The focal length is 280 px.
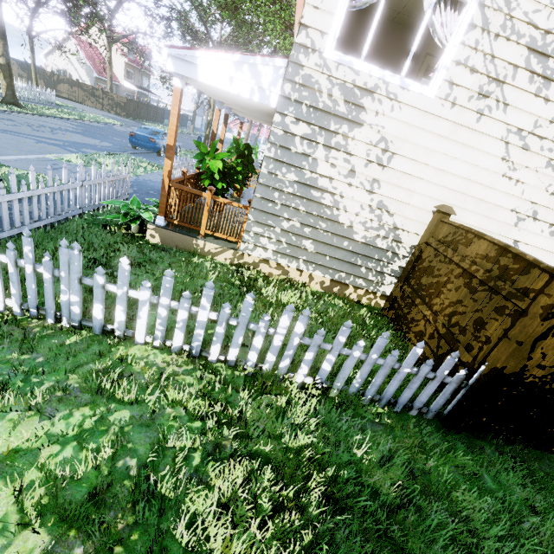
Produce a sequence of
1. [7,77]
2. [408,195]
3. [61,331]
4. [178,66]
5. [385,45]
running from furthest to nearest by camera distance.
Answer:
[7,77] > [385,45] > [408,195] > [178,66] > [61,331]

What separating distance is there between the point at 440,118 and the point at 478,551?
5.81m

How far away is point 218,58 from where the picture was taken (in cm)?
460

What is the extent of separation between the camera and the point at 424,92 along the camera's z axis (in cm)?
469

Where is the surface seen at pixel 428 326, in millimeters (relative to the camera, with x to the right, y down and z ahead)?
(2609, 855, 4758)

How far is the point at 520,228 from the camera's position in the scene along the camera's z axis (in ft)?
18.5

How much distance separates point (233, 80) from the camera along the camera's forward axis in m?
4.75

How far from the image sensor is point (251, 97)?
4.84m

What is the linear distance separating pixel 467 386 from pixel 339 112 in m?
4.68

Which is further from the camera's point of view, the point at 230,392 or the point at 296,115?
the point at 296,115

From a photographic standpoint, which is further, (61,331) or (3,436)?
(61,331)

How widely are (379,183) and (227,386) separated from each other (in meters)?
4.53

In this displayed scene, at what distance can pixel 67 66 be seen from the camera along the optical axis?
34594 mm

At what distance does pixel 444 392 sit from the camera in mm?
3588

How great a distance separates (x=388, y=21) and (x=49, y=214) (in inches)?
357

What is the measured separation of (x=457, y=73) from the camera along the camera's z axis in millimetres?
4574

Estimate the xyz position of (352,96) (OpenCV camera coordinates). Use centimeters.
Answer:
(130, -310, 476)

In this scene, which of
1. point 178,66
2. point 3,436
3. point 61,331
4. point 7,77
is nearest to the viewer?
point 3,436

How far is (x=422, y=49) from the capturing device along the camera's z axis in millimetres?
6832

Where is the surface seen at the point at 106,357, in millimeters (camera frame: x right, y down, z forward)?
(-1919, 899, 3109)

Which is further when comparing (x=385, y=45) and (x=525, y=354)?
(x=385, y=45)

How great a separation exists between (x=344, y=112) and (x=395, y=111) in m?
0.87

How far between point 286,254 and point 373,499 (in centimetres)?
438
